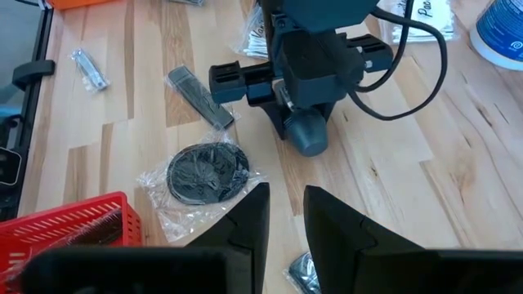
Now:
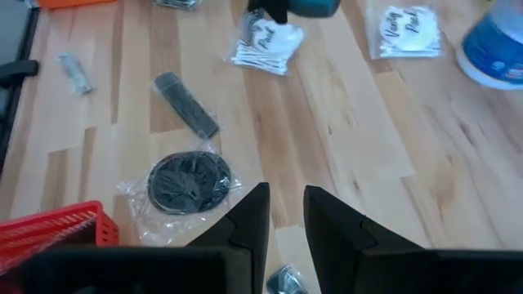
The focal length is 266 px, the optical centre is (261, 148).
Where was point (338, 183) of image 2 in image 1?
[356, 169]
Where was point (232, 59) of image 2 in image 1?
[244, 50]
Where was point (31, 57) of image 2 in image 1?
[47, 57]
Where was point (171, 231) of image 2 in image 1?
[192, 221]
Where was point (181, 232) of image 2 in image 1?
[203, 222]
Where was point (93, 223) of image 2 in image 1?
[118, 214]
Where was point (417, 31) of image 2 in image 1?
[430, 15]
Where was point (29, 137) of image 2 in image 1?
[48, 135]
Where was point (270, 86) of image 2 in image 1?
hidden
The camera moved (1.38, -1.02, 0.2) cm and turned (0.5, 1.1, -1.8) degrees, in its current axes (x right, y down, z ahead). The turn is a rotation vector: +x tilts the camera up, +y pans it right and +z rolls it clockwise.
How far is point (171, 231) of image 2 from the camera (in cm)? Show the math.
Match in image 1: (192, 221)
Lens distortion: small
Without the rotation = (192, 221) rotated by (-0.5, -1.1, 1.8) degrees = (184, 222)
Shift in x = 184 − 171 = 13 px
Pixels from centre = 184 − 261 = -77 px
Depth = (focal length × move right − pixels from centre × move ahead) ÷ shift = (266 × 1.38 − (-77) × 0.2) ÷ 13 = (367.08 − (-15.4)) ÷ 13 = 382.48 ÷ 13 = 29.4 cm
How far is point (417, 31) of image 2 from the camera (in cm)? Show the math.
Match in image 1: (430, 15)
Lens distortion: small
Without the rotation = (430, 15) rotated by (-0.5, -1.1, 1.8) degrees = (426, 25)
Shift in x = 426 − 417 = 9 px, too small to triangulate
Depth ≈ 36.6 cm
